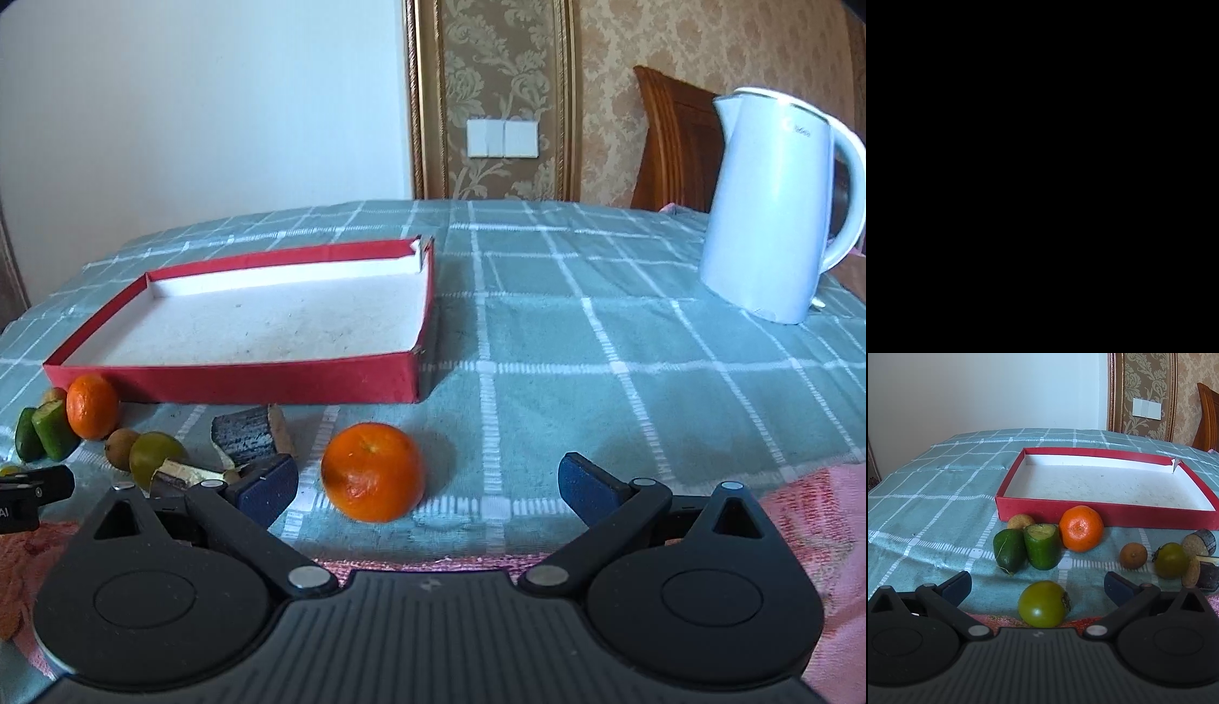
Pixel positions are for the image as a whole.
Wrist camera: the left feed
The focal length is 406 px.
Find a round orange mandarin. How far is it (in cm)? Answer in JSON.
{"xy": [372, 471], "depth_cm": 15.2}
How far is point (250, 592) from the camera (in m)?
0.049
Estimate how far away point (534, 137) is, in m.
0.824
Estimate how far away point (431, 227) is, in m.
0.516
